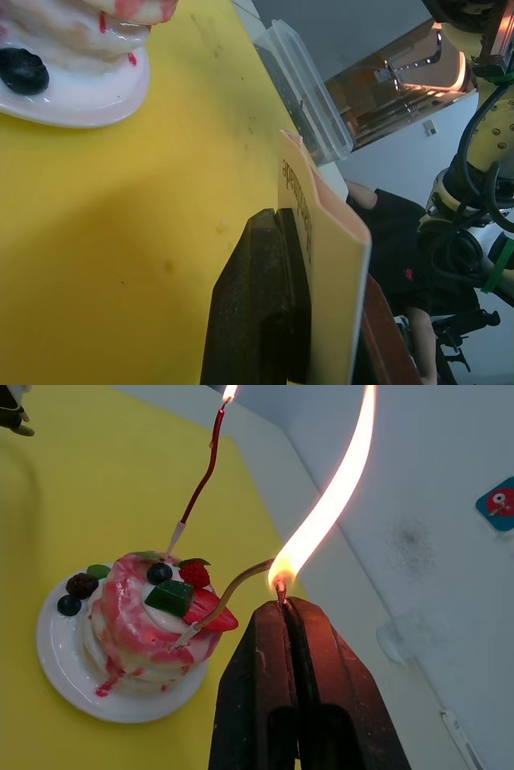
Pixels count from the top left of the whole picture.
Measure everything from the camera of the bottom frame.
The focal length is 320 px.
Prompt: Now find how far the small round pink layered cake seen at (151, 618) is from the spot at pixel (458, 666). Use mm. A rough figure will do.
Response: About 560 mm.

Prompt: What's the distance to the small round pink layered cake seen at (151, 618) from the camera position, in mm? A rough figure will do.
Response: About 177 mm.

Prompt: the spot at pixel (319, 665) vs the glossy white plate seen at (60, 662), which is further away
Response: The glossy white plate seen at (60, 662).

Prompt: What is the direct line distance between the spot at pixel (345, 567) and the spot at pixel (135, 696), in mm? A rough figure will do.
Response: About 481 mm.

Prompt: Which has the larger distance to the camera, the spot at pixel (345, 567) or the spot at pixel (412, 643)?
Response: The spot at pixel (345, 567).

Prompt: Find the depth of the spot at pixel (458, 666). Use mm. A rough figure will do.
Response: About 534 mm.

